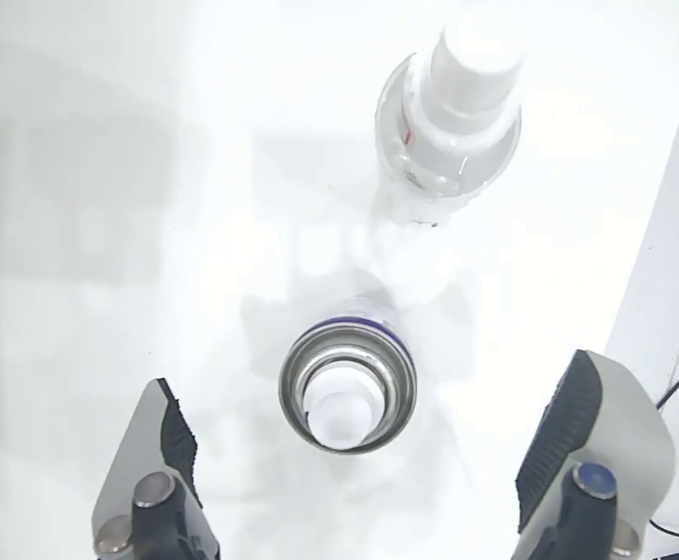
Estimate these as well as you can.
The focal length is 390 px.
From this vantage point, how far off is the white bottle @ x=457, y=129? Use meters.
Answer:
0.085 m
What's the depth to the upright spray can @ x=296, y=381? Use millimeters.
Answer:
118 mm
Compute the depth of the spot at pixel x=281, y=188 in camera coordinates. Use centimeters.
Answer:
20.9 cm
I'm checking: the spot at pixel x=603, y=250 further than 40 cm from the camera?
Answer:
No
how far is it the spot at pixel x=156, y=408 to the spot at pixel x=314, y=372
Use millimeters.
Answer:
41 mm
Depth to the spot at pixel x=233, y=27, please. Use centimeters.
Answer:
20.4 cm
